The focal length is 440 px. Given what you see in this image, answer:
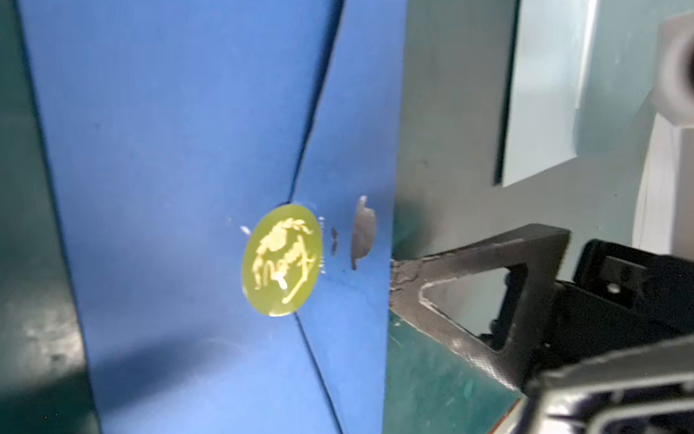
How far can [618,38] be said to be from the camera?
0.957 feet

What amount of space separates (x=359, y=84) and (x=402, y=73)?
0.024 metres

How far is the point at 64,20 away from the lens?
2.91 inches

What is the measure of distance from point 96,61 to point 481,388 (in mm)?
275

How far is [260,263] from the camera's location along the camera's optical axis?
0.120 m

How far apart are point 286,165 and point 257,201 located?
0.013 metres

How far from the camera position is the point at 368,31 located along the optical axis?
5.50 inches

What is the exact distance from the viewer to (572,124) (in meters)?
0.307

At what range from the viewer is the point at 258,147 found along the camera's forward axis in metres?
0.113

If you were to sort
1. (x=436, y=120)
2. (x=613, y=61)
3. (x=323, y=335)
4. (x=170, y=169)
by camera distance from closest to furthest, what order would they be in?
(x=170, y=169)
(x=323, y=335)
(x=436, y=120)
(x=613, y=61)

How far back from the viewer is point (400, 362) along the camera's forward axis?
0.645ft

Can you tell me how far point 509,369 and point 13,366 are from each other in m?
0.177

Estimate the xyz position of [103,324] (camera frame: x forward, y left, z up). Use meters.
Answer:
(0.086, 0.052, -0.021)

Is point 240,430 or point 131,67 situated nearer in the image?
point 131,67

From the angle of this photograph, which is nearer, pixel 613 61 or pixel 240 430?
pixel 240 430

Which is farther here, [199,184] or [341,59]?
[341,59]

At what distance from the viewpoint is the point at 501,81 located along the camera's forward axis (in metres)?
0.225

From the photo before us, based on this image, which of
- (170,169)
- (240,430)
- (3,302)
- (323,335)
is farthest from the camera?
(323,335)

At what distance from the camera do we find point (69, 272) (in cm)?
8.0

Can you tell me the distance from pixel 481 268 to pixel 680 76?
79 millimetres

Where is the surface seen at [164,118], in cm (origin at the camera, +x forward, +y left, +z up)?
(9.1, 3.9, 2.0)

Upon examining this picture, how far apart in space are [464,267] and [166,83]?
128 mm

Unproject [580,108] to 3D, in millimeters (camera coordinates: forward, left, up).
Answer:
(308, -140, 61)
